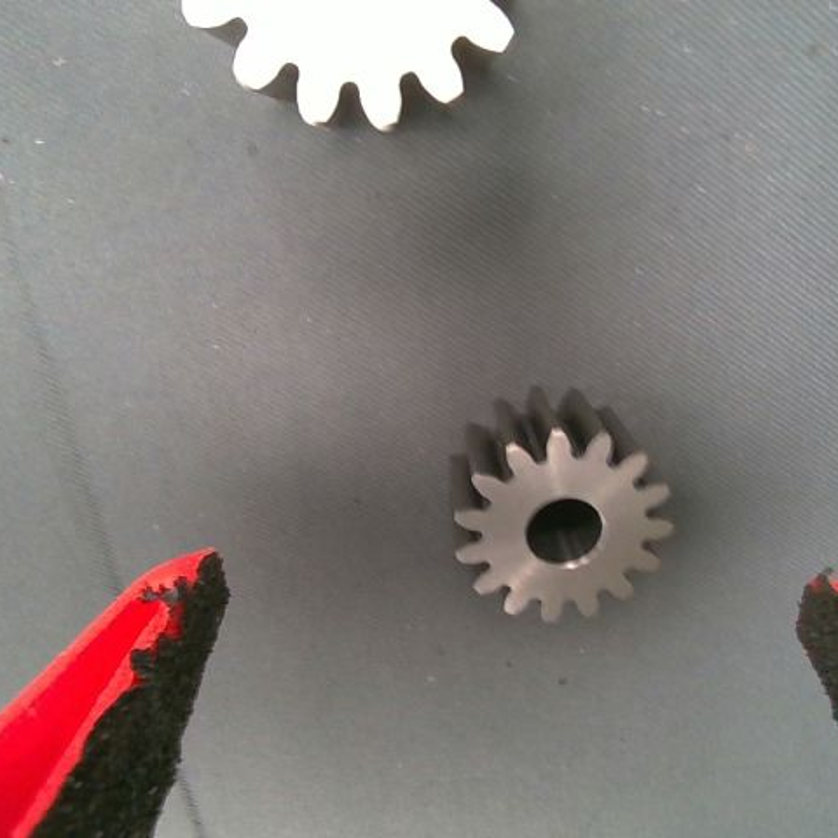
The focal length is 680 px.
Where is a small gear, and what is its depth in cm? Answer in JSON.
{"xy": [556, 501], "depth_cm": 13.6}
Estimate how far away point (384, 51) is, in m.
0.094
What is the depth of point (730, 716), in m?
0.185
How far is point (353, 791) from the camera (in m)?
0.189
